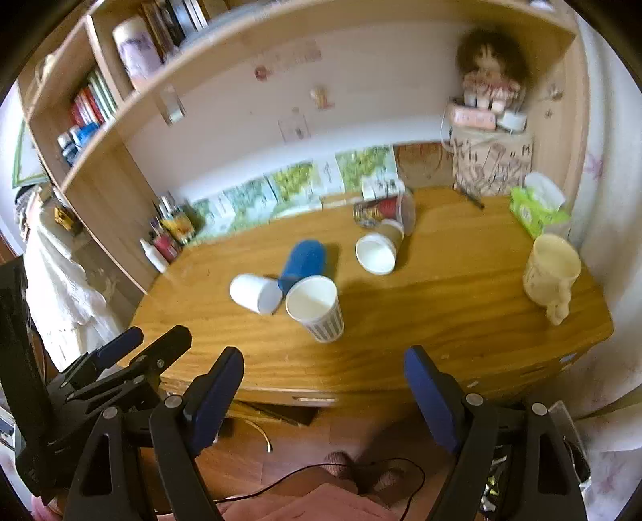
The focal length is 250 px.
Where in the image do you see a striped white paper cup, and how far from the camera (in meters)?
[317, 307], 0.336 meters

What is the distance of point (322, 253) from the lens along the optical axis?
44.9 centimetres

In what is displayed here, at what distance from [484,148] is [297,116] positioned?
1.454 feet

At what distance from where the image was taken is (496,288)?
33.2 cm

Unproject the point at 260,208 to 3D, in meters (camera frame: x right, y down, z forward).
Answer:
(-0.201, -0.233, 0.729)

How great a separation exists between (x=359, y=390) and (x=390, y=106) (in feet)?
1.98

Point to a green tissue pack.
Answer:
(538,209)

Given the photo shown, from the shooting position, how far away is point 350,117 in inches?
19.90

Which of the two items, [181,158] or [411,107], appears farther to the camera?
[181,158]

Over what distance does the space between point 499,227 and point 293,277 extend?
0.42 meters

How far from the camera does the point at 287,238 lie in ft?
1.89

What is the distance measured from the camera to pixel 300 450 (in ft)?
2.89

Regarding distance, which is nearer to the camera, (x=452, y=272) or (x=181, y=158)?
(x=452, y=272)

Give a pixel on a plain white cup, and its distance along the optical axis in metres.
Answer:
[256, 293], 0.404 metres

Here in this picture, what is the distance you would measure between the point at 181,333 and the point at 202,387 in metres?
0.08

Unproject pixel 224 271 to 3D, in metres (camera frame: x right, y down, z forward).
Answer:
(-0.245, -0.029, 0.574)

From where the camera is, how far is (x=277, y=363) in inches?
14.57

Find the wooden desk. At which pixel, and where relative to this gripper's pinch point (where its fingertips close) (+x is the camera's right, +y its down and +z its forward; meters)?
[441, 305], offset (0.179, -0.003, 0.221)

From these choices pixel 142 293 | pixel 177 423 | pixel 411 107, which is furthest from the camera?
pixel 142 293

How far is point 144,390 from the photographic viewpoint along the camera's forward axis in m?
0.08

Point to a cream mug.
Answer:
[552,273]

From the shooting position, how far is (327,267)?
473 mm

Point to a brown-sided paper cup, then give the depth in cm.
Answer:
[379, 249], 39.8 cm
